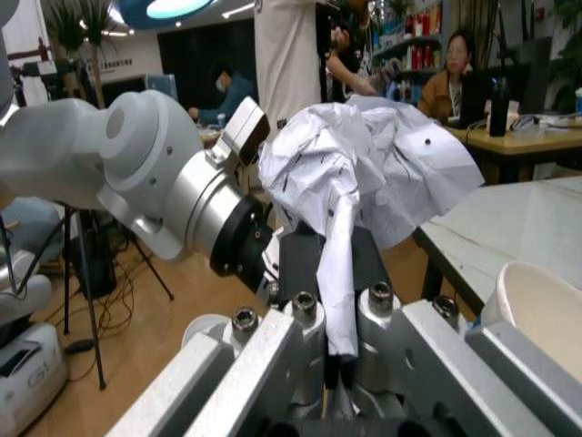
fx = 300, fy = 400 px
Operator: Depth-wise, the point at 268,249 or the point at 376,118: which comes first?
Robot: point at 376,118
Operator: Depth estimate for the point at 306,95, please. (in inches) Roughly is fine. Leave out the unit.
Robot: 47
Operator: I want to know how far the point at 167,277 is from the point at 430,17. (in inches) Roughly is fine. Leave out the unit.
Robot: 109
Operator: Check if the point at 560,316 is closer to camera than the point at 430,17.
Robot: yes
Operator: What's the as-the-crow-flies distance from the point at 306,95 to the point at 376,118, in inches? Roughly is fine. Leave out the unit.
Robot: 43
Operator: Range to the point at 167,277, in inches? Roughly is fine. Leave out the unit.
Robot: 87
